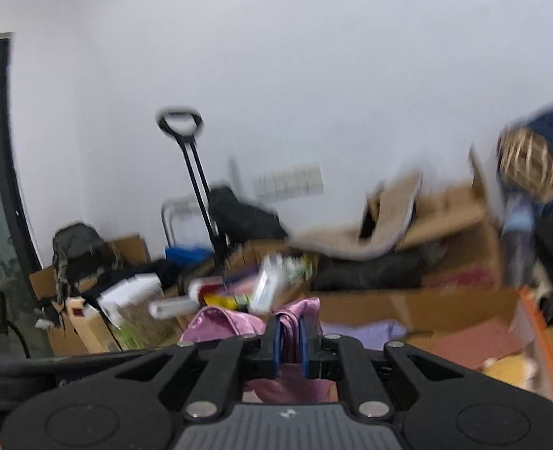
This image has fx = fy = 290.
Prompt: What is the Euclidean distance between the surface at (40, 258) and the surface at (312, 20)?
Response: Roughly 1824 mm in a straight line.

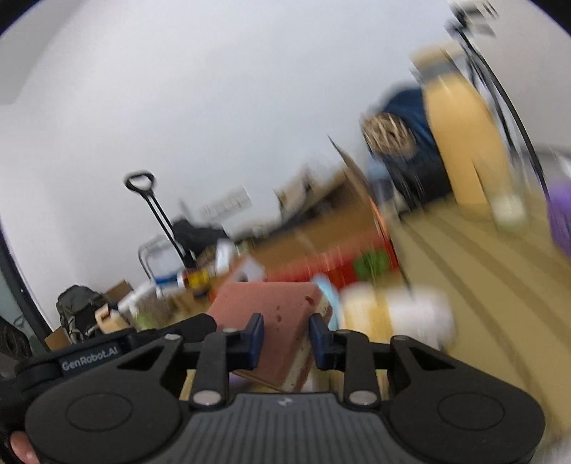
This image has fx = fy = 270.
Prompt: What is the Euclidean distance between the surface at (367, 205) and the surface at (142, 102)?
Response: Roughly 1236 mm in a straight line.

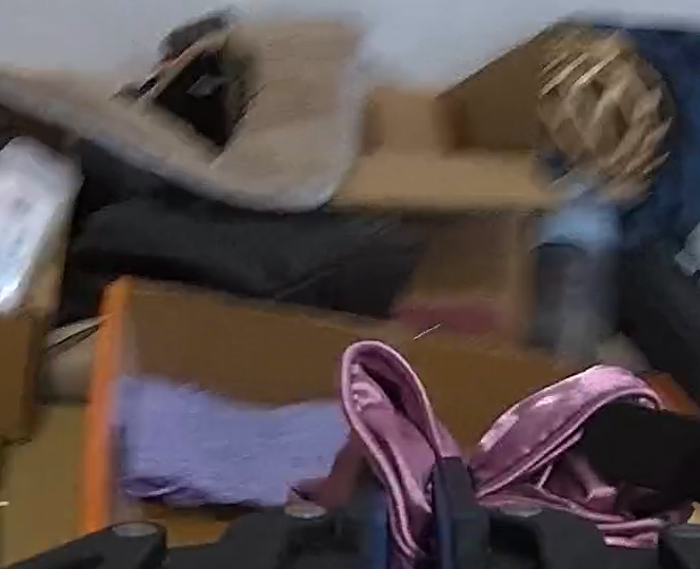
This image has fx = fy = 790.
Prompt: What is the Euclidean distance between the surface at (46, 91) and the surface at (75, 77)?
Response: Roughly 28 mm in a straight line.

